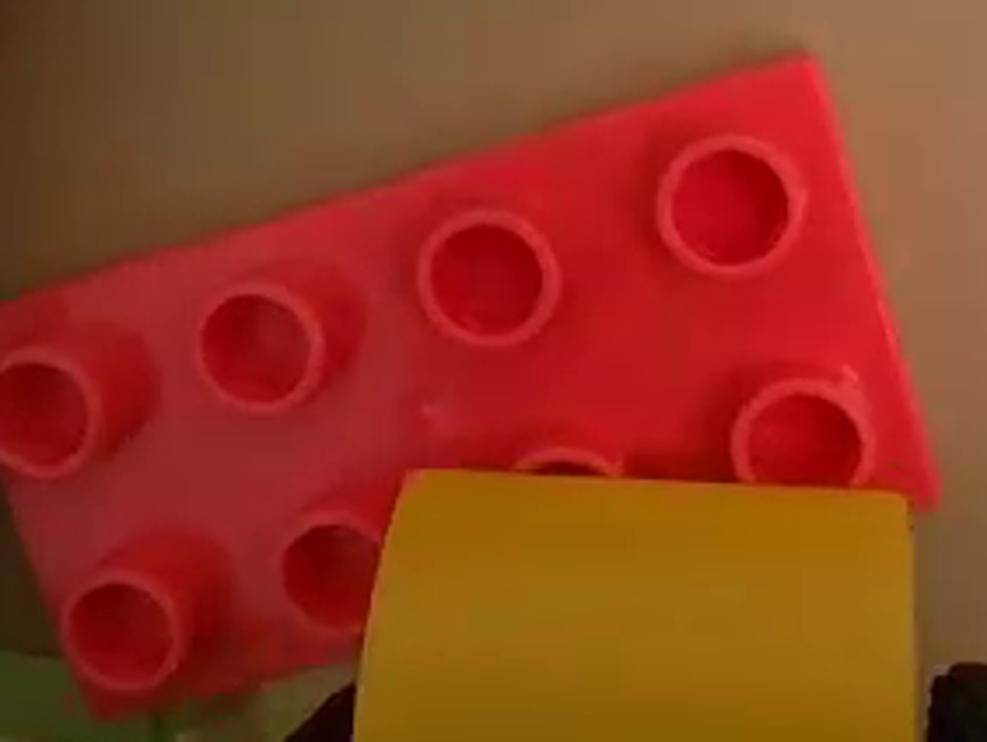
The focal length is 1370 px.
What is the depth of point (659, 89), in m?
0.099
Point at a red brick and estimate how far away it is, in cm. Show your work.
Location: (484, 274)
Edge pixels: (18, 527), (874, 275)
Apparent span = sqrt((874 - 18)^2 + (527 - 275)^2) = 892 px
Real span: about 6.2 cm
Distance from the camera = focal length * real span / apparent span = 1370 * 6.2 / 892 = 9.5 cm
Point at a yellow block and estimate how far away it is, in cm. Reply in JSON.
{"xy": [638, 719], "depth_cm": 7.7}
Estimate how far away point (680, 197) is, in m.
0.087
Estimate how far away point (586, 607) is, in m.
0.080
